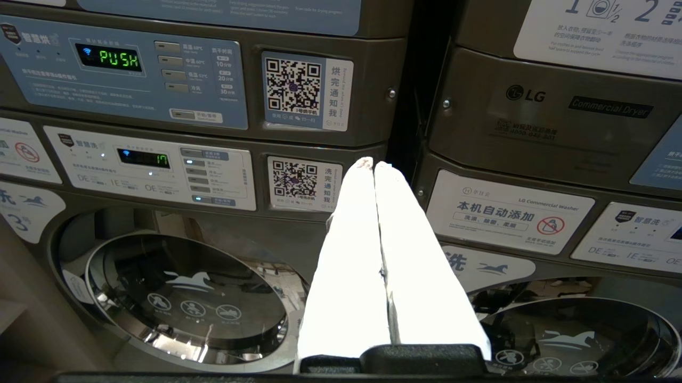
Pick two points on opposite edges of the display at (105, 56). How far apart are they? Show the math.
Actual size ≈ 6.9 cm
Edge pixels: (78, 53), (139, 61)
Apparent size = √((139 − 78)² + (61 − 53)²) = 62 px
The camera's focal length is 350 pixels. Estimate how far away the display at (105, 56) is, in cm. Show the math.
Depth = focal length × actual size ÷ apparent size = 350 × 6.9 ÷ 62 = 39.0 cm
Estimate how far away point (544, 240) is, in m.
0.464
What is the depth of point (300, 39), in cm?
34.5
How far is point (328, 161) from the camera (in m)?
0.442
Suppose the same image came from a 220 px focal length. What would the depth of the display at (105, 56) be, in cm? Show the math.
Depth = focal length × actual size ÷ apparent size = 220 × 6.9 ÷ 62 = 24.5 cm
